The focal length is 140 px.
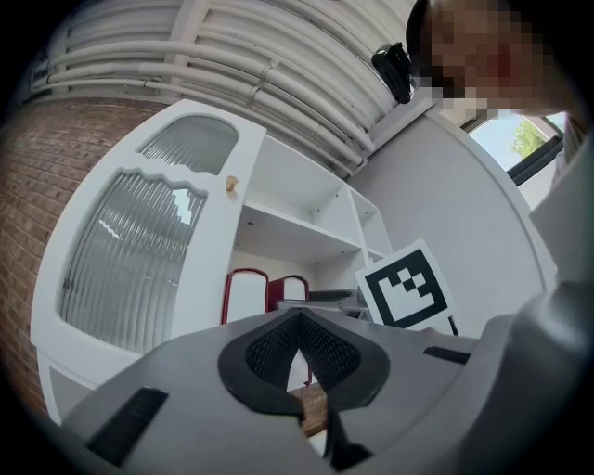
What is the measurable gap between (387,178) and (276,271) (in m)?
1.20

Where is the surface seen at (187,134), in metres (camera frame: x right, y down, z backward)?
(-0.247, -0.237, -0.227)

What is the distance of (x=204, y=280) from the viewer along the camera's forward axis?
15.3cm

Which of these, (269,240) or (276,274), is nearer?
(269,240)

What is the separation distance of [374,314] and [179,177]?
0.31 metres

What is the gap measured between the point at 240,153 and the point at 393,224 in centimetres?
108.3

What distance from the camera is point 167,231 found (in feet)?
0.50

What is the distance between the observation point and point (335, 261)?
0.52 meters

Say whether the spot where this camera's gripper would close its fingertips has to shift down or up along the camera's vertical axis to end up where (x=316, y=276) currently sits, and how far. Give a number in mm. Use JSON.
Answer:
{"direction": "down", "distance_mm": 109}

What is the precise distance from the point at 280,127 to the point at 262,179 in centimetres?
63.9

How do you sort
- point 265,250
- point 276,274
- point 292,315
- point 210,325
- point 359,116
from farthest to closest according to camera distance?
point 359,116
point 276,274
point 265,250
point 210,325
point 292,315

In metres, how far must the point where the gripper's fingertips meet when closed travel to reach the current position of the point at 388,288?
0.07

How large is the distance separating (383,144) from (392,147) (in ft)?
0.42

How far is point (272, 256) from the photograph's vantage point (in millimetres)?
479

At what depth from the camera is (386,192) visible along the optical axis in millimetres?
1026

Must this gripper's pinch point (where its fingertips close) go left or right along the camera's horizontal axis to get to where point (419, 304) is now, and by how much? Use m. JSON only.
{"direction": "right", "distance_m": 0.082}

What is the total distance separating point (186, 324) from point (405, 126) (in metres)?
1.81

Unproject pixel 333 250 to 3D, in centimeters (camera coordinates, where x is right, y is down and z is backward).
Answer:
(12.2, 4.1, -45.1)

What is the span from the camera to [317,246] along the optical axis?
413mm

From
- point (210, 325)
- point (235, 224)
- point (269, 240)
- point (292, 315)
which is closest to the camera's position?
point (292, 315)

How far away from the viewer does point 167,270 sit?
0.14m

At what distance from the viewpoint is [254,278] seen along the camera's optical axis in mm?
176

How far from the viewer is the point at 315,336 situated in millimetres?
84

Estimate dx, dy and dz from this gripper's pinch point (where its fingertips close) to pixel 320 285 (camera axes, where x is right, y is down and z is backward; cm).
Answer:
(9.0, 13.8, -44.3)

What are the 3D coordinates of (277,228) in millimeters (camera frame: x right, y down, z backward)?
(-46, -24, -327)

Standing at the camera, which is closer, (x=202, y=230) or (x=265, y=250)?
(x=202, y=230)

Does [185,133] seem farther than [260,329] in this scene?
Yes
